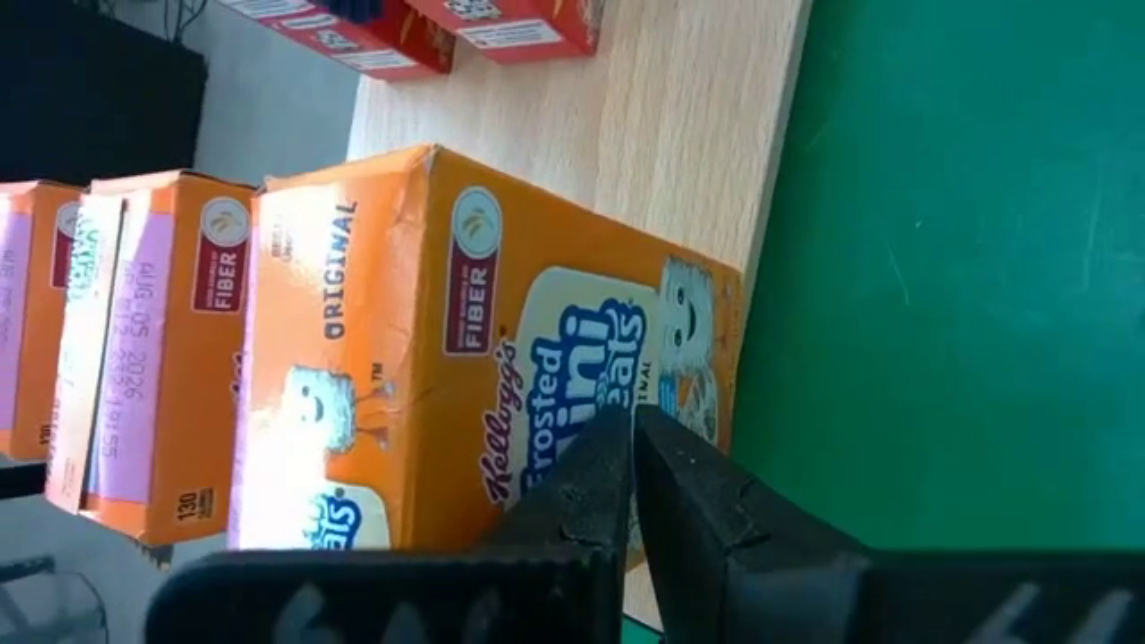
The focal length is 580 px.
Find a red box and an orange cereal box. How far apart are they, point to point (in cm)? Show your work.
Red box: pixel (396, 47), depth ≈ 21.3 cm
Orange cereal box: pixel (38, 203), depth ≈ 14.3 cm
Gap in the image plane ≈ 9.9 cm
Depth gap = 21.3 - 14.3 = 7.0 cm
Straight-line distance = √(gap in the image plane² + depth gap²) = √(9.9² + 7.0²) = 12.1 cm
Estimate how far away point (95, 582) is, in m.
2.130
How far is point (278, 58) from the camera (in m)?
1.790
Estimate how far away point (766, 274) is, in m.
0.208
